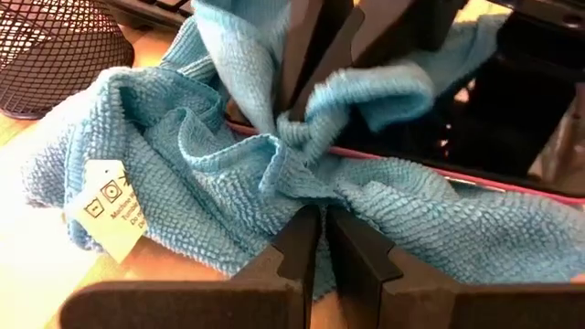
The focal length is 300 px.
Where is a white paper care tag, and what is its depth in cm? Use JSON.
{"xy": [112, 206], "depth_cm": 9.5}
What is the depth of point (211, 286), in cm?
3.5
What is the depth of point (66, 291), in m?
0.10
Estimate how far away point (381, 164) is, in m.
0.11
